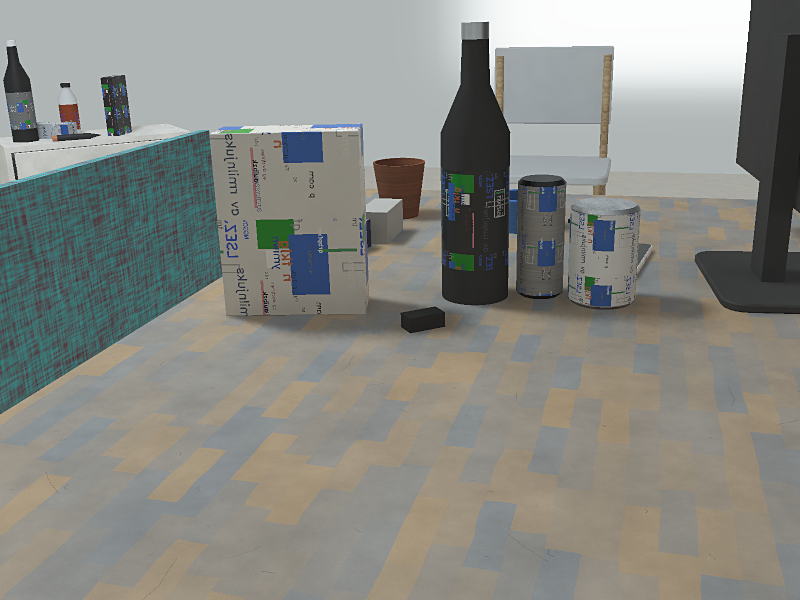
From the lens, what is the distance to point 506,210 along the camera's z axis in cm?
96.0

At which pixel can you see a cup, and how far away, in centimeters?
(401,182), 136.0 centimeters

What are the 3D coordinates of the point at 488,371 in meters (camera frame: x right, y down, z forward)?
(0.081, 0.065, 0.795)

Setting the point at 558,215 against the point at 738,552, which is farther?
the point at 558,215

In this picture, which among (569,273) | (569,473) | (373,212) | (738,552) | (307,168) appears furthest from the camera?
(373,212)

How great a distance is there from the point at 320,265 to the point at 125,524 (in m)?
0.423

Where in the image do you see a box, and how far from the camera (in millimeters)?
[291, 219], 924 millimeters

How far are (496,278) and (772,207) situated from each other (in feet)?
1.035

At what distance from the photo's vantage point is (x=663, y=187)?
4.942m

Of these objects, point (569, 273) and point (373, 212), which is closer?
point (569, 273)

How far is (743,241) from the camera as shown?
1206mm

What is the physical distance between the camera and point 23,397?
123.4 cm

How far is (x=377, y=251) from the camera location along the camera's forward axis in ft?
3.953

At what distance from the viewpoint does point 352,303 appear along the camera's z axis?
95.1 centimetres

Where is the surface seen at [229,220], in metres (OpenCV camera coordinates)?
(-0.181, -0.084, 0.927)

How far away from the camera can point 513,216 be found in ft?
4.175

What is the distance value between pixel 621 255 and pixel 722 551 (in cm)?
45.0

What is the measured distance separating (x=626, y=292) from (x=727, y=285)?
13.2cm

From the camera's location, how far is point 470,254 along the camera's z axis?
3.139ft
